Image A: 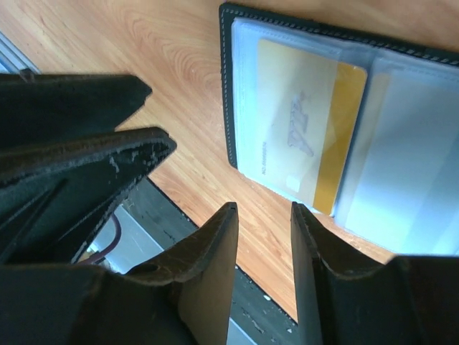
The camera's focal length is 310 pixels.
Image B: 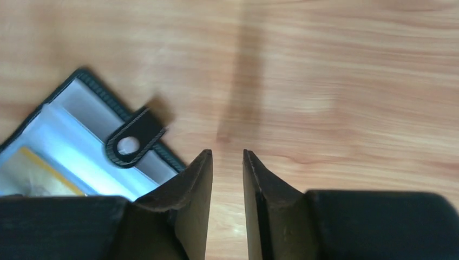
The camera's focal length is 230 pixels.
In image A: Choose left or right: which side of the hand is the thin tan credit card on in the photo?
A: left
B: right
B
